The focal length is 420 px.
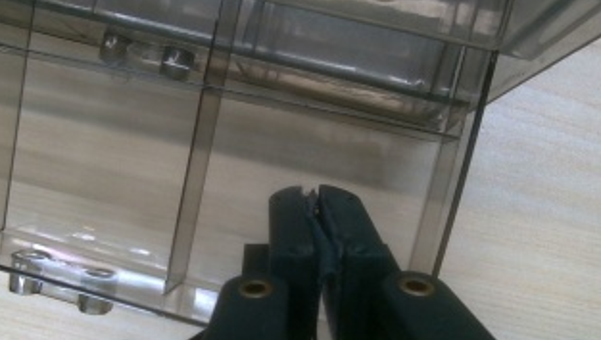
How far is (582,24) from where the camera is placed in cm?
7.4

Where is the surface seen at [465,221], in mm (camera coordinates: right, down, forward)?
(63, 20, 163)

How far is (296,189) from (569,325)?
0.397ft

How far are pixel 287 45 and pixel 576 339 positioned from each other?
157 millimetres

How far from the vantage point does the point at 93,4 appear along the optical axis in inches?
6.80

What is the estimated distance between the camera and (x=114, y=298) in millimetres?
126

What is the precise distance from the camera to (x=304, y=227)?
0.089m

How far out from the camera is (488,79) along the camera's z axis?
0.340ft

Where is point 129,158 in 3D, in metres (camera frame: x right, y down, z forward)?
(-0.072, -0.005, 0.173)

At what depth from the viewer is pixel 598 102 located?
0.162 metres

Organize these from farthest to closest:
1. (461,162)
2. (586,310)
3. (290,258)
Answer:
(586,310)
(461,162)
(290,258)

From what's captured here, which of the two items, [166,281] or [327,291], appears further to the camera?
[166,281]

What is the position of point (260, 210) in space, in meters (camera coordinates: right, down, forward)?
(-0.017, 0.016, 0.168)

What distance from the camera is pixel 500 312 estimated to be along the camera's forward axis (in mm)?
161

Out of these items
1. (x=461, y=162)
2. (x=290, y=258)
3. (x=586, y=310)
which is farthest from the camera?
(x=586, y=310)

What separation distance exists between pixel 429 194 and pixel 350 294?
0.098 metres

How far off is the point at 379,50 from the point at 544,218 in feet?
0.291

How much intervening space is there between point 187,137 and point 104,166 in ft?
0.126

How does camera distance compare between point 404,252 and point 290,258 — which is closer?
point 290,258

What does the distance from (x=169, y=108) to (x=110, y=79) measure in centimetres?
3.0

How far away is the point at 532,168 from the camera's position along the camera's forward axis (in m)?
0.163

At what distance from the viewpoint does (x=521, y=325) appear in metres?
0.161

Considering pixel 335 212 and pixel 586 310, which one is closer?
pixel 335 212
